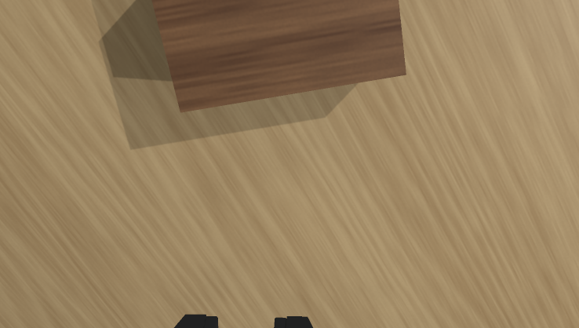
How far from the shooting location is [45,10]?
0.204m

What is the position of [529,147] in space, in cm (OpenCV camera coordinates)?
(8.0, -0.5, 22.4)

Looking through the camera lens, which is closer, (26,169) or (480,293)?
(26,169)

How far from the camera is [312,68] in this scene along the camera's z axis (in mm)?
183

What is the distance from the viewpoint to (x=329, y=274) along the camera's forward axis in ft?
0.797

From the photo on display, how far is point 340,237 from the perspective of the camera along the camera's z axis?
237 millimetres

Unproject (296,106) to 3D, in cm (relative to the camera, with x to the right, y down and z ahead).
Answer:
(0.2, -1.9, 21.7)

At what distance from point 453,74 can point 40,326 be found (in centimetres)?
17.3

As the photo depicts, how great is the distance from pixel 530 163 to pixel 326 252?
3.01 inches

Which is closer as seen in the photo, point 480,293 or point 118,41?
point 118,41

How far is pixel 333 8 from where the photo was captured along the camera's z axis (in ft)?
0.579

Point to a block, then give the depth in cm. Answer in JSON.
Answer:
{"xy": [275, 39], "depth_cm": 18.0}

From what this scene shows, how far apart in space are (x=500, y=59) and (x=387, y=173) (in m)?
0.052

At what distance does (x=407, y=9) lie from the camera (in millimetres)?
205

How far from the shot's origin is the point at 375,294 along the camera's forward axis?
0.247 meters

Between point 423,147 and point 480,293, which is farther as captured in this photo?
point 480,293

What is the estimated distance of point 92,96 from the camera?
215mm

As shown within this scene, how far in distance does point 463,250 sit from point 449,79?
0.064m
